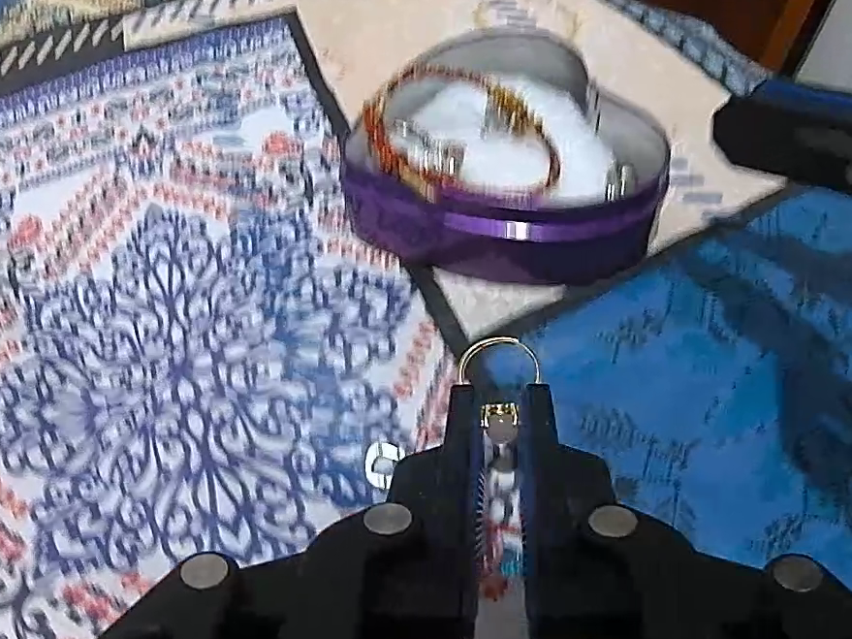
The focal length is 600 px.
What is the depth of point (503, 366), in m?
0.168
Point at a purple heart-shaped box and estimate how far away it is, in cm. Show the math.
Pixel: (504, 237)
Opposite edges: (358, 119), (667, 193)
Apparent size = sqrt((667 - 358)**2 + (193 - 119)**2) = 318 px
True size ~ 9.4 cm
Distance = focal length * true size / apparent size = 600 * 9.4 / 318 = 17.7 cm
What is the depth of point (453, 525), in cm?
7.9
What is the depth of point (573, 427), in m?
0.157
